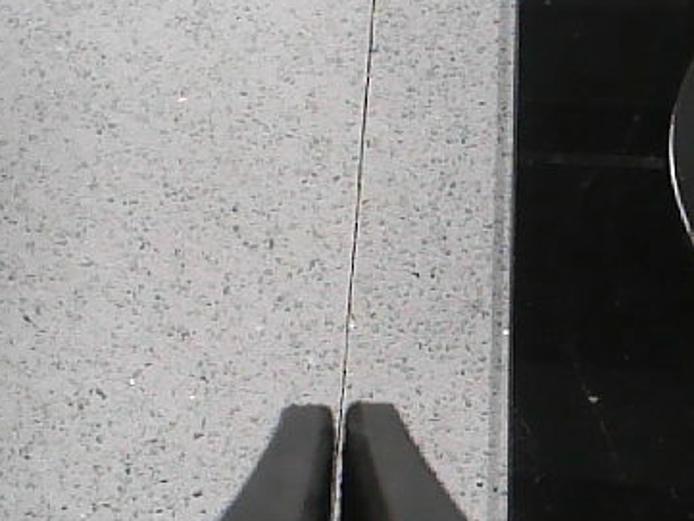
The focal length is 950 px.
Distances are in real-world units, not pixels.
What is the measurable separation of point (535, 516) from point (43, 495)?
171 millimetres

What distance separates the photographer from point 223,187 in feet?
1.25

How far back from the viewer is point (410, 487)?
0.312 ft

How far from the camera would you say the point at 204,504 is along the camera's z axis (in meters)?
0.34

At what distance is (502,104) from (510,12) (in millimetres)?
46

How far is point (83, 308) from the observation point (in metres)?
0.36

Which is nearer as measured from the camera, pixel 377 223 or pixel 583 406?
pixel 583 406

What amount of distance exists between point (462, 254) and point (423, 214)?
22 millimetres

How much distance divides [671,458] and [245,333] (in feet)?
0.51

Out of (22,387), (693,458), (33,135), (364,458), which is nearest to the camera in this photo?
(364,458)

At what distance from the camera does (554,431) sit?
333mm

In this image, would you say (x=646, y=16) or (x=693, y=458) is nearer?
(x=693, y=458)

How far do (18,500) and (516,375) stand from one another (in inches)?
7.17

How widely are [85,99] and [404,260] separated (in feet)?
0.50

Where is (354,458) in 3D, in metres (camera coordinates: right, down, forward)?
(0.001, 0.021, 0.102)

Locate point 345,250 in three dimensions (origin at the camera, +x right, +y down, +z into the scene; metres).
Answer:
(-0.001, -0.004, 0.367)

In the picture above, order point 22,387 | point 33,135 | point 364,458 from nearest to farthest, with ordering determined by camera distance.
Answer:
point 364,458
point 22,387
point 33,135

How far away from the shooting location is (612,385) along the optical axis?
1.107 ft

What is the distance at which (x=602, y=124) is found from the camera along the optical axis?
378 mm

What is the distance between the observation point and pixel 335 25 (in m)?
0.41

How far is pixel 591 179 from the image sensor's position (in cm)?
36.9

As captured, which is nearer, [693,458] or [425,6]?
[693,458]

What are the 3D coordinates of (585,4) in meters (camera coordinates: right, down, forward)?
(0.101, -0.108, 0.400)
